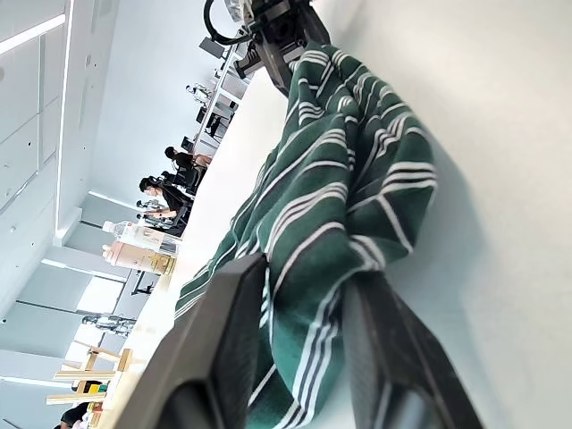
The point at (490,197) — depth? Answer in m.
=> Estimated at 0.093 m.
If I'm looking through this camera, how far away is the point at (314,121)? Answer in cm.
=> I'd estimate 16.3 cm.
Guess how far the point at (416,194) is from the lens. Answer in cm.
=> Roughly 8.8 cm.
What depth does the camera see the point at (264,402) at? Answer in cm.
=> The camera is 11.3 cm from the point at (264,402).
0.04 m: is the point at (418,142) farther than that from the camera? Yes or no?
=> yes
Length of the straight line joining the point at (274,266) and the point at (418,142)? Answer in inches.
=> I'd say 2.7 in.
